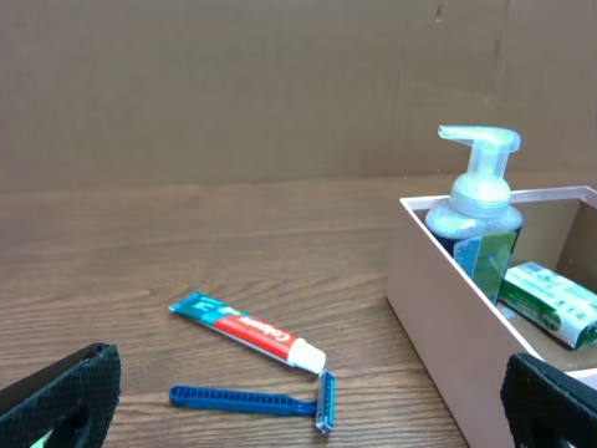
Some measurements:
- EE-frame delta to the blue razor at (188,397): Left: 0.082 metres, down: 0.153 metres, forward: 0.123 metres
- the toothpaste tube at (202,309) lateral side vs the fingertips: Left
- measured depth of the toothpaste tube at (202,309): 0.347 metres
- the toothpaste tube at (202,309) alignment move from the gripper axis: Left: 0.092 metres, down: 0.146 metres
